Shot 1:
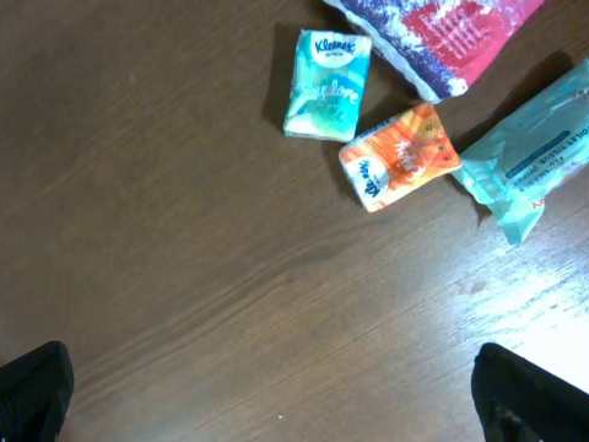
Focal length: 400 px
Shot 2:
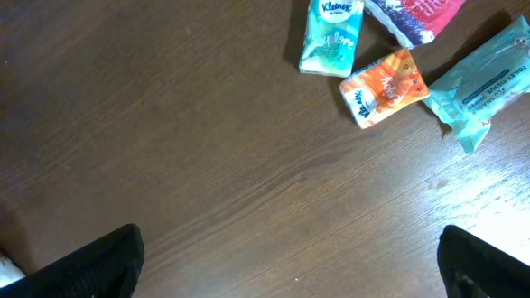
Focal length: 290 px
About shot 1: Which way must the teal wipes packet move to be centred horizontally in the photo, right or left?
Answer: left
